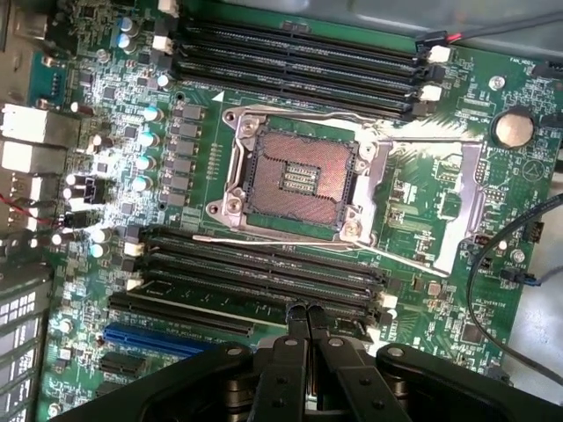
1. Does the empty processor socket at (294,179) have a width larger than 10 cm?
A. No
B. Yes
A
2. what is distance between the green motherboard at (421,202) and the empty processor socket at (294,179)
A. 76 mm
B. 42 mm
A
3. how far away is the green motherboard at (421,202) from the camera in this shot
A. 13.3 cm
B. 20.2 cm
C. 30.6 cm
B
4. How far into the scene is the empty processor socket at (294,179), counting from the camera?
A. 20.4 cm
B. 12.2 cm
A
